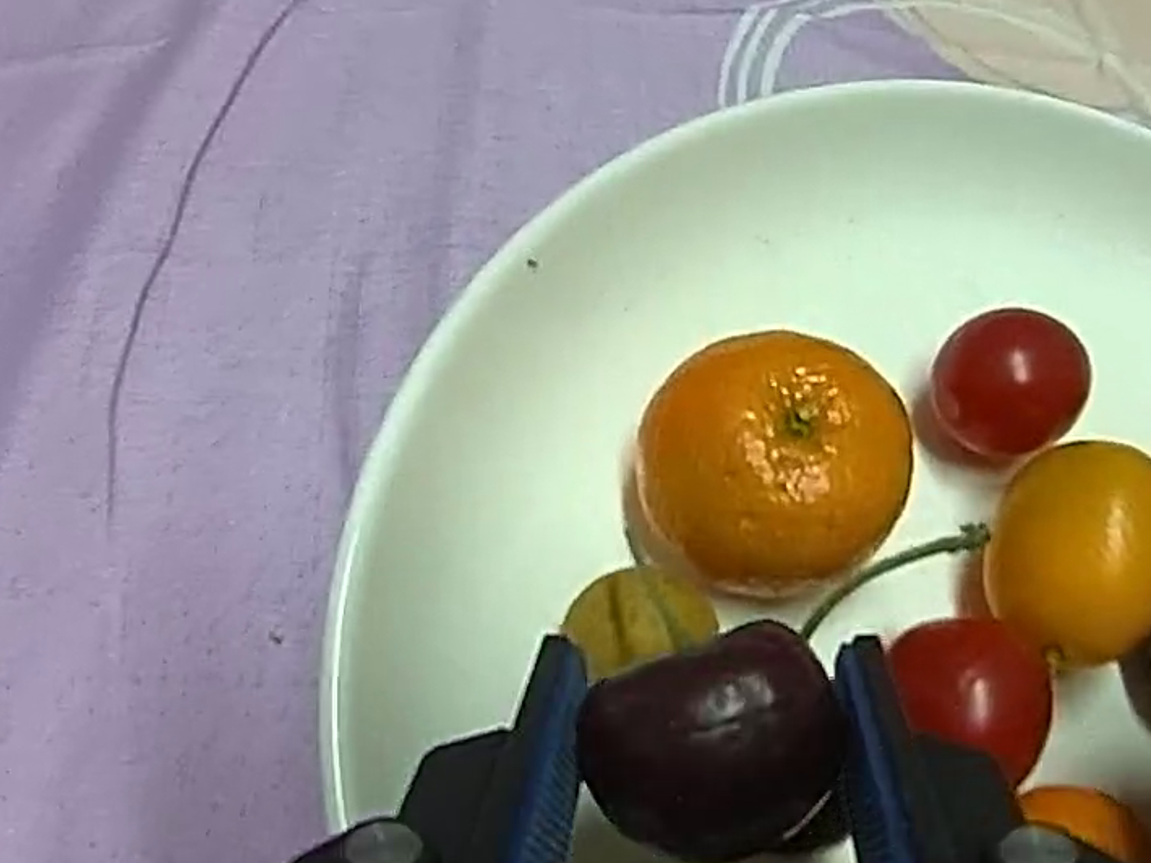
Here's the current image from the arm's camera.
[request] If the goal is to get the big mandarin at (775, 459) farther from the photo's vertical midline, should I tap its right or left side?
[reply] left
[request] Suppose you stand behind the camera facing the same way. Which shoulder, left or right, is the big mandarin at (775, 459) farther from?
[reply] left
[request] Suppose the image is a map with north at the top. Is the dark cherry at (715, 758) north of the big mandarin at (775, 459)?
[reply] no
